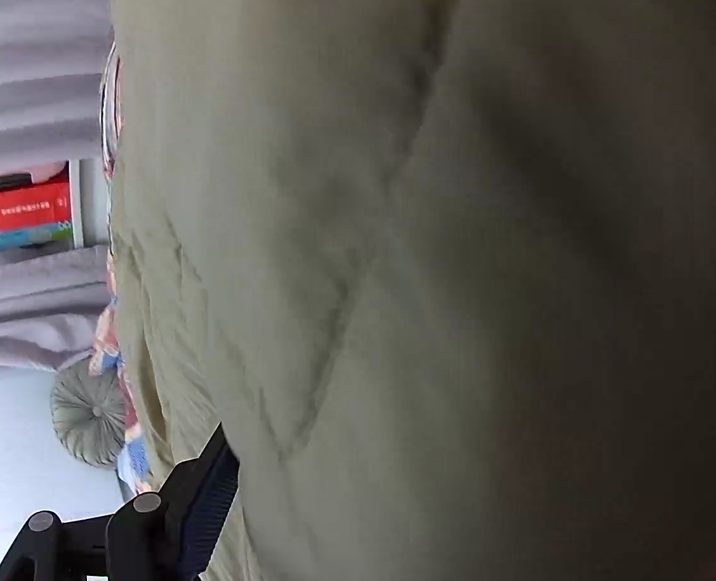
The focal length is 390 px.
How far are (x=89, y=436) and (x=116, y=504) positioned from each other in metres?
0.234

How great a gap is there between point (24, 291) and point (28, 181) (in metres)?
0.352

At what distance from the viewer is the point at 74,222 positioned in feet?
3.264

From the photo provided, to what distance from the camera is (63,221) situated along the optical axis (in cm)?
102.7

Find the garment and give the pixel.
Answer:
(486, 274)

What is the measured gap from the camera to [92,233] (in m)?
1.065

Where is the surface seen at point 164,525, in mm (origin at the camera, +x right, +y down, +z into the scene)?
(-41, 48, 64)

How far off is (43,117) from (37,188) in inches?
16.20

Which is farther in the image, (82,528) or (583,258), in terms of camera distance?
(82,528)

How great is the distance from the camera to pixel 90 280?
1044mm

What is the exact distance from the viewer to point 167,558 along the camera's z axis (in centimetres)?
5.6

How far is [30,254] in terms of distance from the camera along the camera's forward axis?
1079 mm

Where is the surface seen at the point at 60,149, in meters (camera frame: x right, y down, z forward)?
(-0.723, -0.370, 0.713)

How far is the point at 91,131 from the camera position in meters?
0.743

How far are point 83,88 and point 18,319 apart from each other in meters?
0.763

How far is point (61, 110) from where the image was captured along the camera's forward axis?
64.1 centimetres
